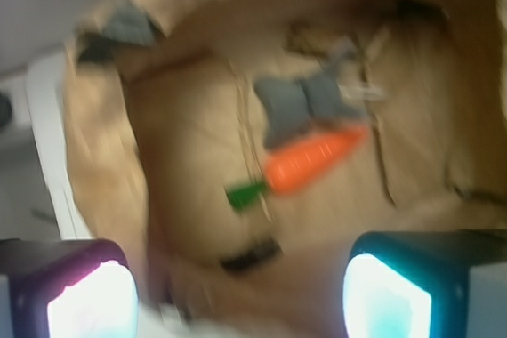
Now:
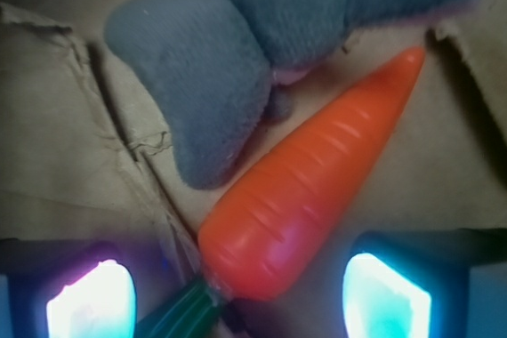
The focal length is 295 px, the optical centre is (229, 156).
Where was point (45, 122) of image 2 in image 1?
[219, 103]
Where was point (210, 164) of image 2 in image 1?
[277, 140]
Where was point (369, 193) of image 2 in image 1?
[328, 177]
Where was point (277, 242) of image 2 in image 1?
[291, 171]
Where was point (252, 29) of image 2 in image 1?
[308, 105]
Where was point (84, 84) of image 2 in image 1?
[240, 96]
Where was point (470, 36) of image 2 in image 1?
[391, 132]
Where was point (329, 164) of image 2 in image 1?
[316, 155]
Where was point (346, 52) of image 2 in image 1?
[338, 121]
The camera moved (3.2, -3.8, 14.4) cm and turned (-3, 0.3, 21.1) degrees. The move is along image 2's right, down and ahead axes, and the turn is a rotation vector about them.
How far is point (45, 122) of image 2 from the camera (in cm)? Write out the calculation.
Same point in image 1: (219, 103)
Lens distortion: too large to triangulate
Depth ≈ 9.0 cm
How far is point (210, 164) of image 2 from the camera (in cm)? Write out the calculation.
Same point in image 1: (277, 140)
Lens distortion: small
With the camera's turn undone = (277, 140) rotated by (3, -0.3, -21.1) degrees = (264, 109)
Shift in y = 109 − 164 = -55 px
Pixels from centre = 109 − 156 = -47 px
Depth = (focal length × move down − pixels from centre × move ahead) ÷ shift = (295 × (-3.8) − (-47) × 14.4) ÷ (-55) = (-1121 − (-676.8)) ÷ (-55) = -444.2 ÷ (-55) = 8.1 cm
